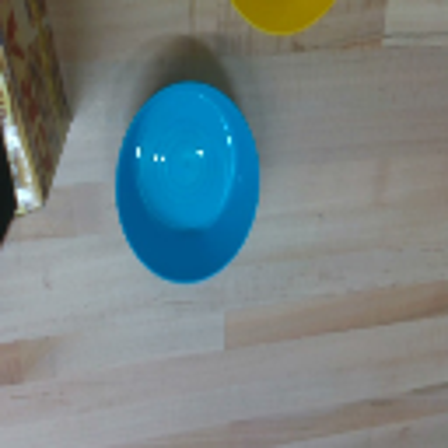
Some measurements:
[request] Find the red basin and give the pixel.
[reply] I can't spot any red basin.
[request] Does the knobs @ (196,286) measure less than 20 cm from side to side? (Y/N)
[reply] I don't see any knobs in this image.
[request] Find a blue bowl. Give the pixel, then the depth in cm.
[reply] (187,183), 40.7 cm
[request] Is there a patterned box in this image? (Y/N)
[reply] Y
